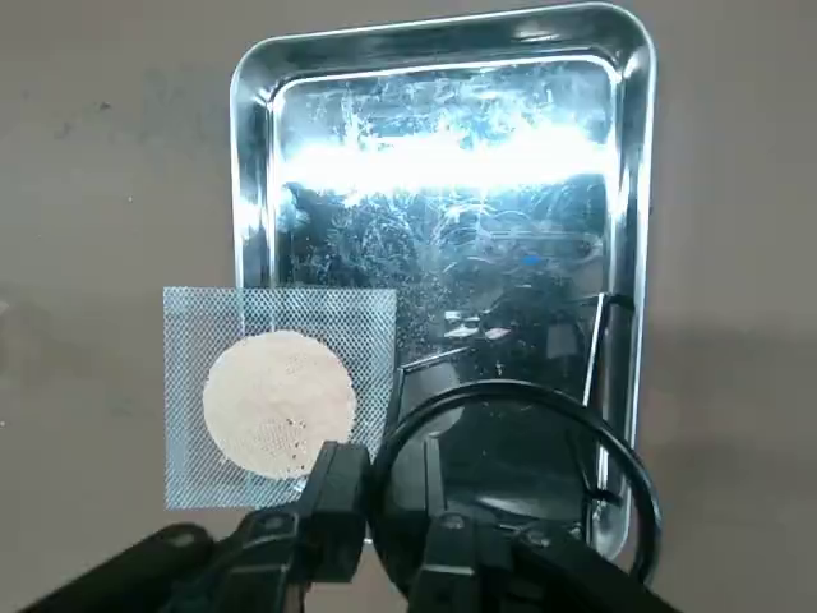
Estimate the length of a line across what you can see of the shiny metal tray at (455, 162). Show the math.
Real size ≈ 20.4 cm
Opposite edges: (234, 205), (646, 223)
Size in the image = √((646 - 234)² + (223 - 205)²) = 412 px
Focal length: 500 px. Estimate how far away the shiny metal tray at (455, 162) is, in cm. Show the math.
Distance = focal length × real size / size in the image = 500 × 20.4 / 412 = 24.8 cm
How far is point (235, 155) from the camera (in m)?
0.26
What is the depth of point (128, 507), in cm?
33.4
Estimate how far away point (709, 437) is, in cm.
23.7
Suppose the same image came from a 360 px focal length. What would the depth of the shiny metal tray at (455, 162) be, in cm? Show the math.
Distance = focal length × real size / size in the image = 360 × 20.4 / 412 = 17.8 cm
